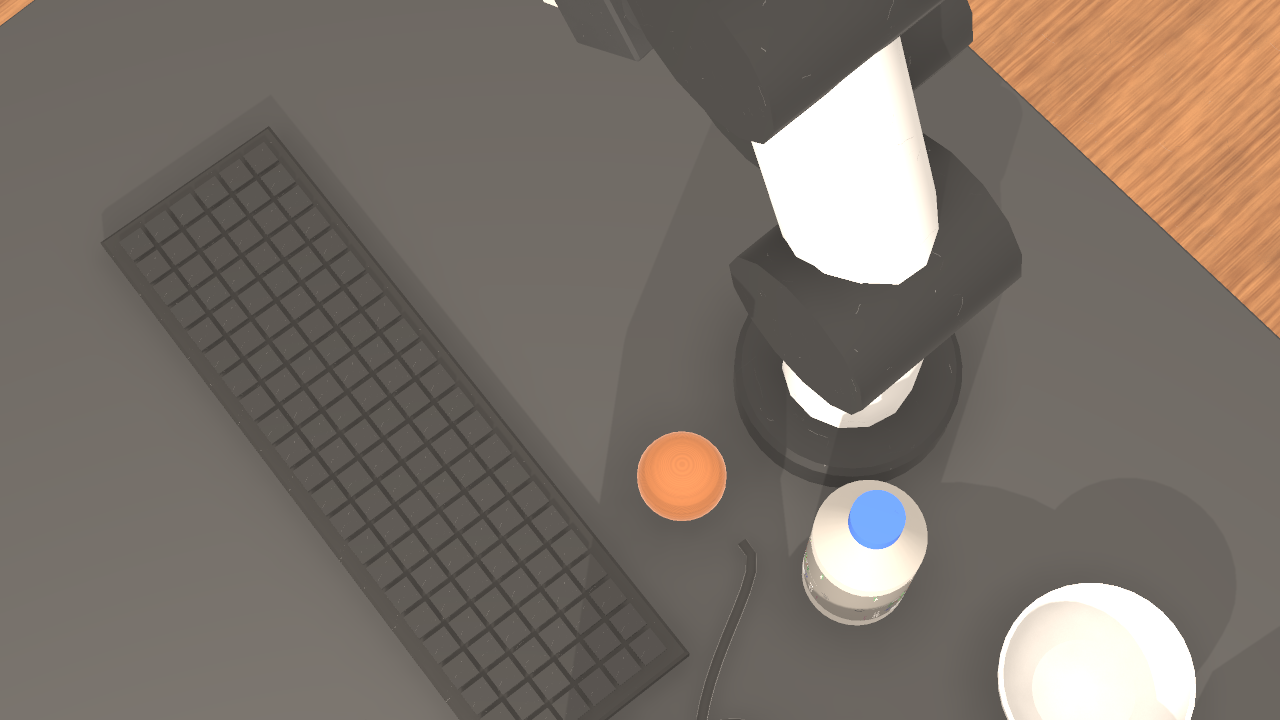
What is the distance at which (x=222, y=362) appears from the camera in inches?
50.05

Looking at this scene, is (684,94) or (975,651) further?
(684,94)

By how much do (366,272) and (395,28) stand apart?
178 mm

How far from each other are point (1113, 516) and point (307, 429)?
493 mm

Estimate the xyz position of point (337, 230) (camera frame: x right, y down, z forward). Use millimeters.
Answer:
(-191, -82, 1301)

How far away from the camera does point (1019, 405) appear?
127.5cm

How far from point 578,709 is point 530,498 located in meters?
0.130

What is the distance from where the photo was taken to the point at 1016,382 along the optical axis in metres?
1.280

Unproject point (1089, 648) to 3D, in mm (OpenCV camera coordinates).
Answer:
(267, 171, 1223)

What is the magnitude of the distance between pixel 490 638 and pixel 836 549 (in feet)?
0.723

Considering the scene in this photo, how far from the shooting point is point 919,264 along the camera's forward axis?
41.12 inches

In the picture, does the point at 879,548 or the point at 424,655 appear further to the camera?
the point at 424,655

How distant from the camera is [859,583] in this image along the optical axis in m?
1.138

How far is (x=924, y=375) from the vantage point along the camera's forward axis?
124.5 cm

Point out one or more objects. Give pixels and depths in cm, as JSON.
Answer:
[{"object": "keyboard", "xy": [391, 447], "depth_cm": 125.6}, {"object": "bottle", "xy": [863, 551], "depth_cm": 112.4}]

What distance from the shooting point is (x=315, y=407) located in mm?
1262

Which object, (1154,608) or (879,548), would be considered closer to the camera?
(879,548)

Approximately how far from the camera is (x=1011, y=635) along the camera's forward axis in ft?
3.893
